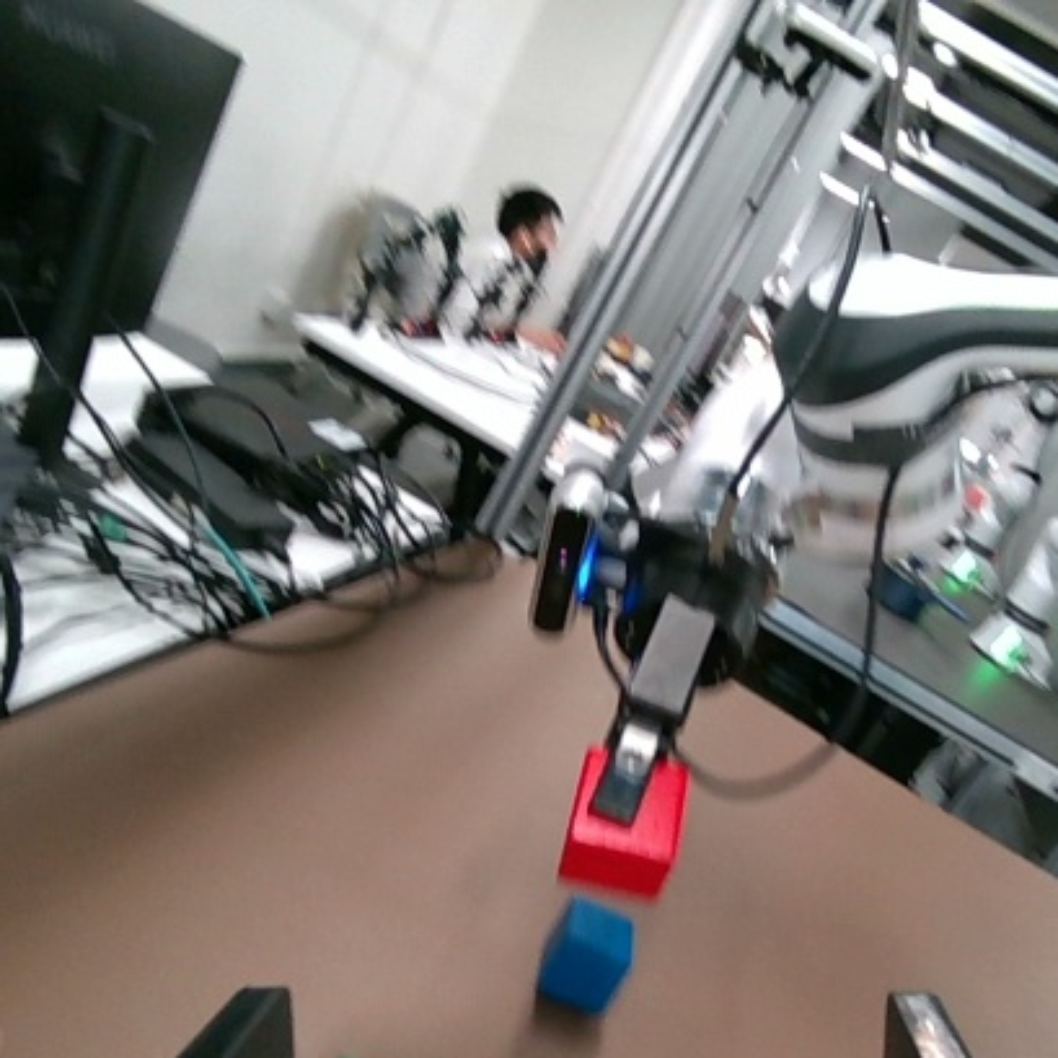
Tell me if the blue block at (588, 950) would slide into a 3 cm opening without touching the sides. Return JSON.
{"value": false}
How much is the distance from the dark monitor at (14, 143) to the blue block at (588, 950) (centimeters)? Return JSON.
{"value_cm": 78.7}
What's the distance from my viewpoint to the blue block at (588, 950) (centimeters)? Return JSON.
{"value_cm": 68.3}
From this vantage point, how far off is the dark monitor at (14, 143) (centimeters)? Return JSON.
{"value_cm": 80.7}
